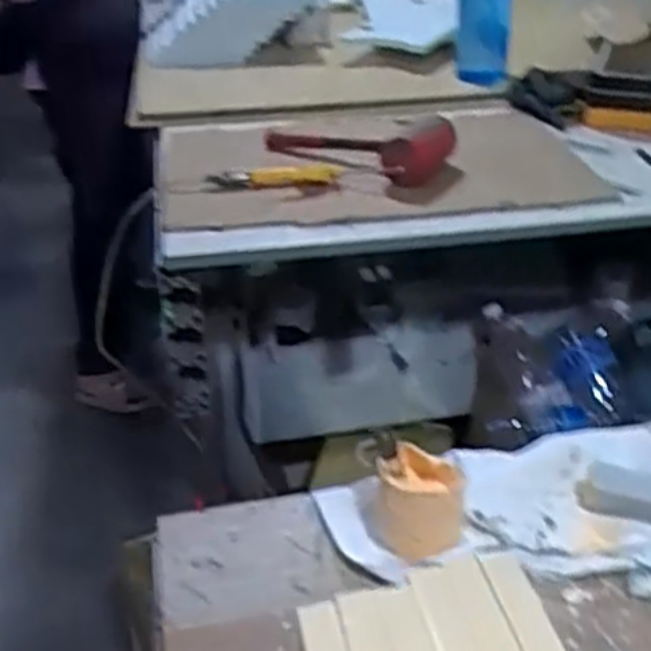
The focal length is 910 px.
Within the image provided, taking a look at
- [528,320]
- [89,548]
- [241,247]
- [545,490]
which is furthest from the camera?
[89,548]

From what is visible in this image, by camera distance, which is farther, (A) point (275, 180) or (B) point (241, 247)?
(A) point (275, 180)

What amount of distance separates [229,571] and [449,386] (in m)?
1.127

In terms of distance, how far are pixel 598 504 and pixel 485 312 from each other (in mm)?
1001

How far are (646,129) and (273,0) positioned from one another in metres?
0.965

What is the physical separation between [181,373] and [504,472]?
2.377 ft

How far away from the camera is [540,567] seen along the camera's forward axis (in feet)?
2.064

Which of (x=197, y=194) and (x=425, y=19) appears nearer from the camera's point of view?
(x=197, y=194)

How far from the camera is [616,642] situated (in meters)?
0.583

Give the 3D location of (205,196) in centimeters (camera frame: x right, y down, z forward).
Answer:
(-18.7, -20.2, 141.9)

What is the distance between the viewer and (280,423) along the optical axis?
5.930 feet

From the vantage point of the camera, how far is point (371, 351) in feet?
5.687

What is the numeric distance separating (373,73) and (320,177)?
0.610 m

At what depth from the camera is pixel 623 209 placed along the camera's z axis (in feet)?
4.248

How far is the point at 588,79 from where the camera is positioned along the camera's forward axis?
157.0cm

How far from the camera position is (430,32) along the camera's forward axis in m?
2.148

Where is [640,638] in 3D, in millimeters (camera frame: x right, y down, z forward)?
(202, 200, 584)

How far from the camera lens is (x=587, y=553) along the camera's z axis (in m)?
0.630

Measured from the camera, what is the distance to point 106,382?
8.692 ft

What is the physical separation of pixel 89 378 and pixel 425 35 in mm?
1395

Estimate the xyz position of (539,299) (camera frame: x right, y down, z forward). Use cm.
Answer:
(42.3, -5.1, 177.8)

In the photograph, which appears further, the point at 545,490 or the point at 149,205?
the point at 149,205

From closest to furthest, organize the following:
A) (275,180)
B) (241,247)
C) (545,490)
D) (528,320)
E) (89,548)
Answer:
1. (545,490)
2. (241,247)
3. (275,180)
4. (528,320)
5. (89,548)
